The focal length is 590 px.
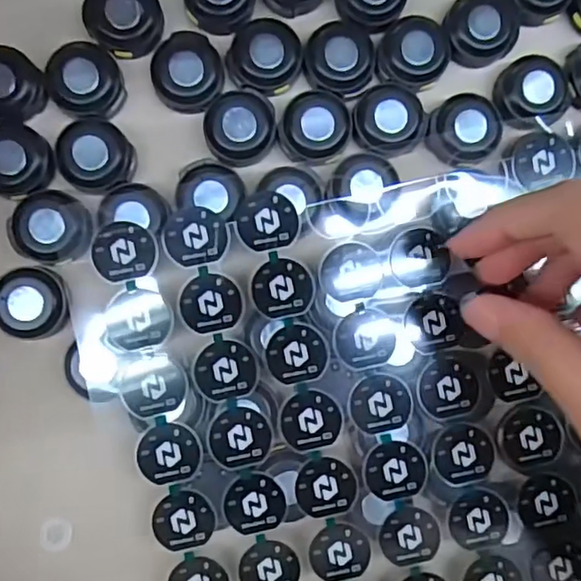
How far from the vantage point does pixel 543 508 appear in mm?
240

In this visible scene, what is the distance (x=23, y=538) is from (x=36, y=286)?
4.01 inches

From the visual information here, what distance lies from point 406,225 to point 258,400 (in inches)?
3.66

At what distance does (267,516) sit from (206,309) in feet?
0.283

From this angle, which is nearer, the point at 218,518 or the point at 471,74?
the point at 218,518

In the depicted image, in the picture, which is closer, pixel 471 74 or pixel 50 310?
pixel 50 310

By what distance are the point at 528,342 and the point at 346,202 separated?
0.091 m

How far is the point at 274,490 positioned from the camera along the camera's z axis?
235 millimetres

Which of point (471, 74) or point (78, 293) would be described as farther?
point (471, 74)

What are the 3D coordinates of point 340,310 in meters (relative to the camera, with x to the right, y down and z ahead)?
(0.020, 0.008, 0.239)

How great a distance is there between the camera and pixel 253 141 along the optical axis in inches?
9.43

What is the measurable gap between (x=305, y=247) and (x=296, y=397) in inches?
2.38

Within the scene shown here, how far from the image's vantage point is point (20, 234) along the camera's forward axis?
9.19 inches

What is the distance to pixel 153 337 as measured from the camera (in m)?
0.233

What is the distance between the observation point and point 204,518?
0.766 feet

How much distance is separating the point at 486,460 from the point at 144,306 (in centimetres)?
15.2

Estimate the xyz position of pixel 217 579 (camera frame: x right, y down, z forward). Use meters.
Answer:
(-0.029, 0.116, 0.235)

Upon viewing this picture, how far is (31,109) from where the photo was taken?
0.239 metres

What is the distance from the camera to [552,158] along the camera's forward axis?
0.241 metres

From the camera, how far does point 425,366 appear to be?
0.240m

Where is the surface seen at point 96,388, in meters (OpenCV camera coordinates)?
(-0.076, 0.038, 0.230)
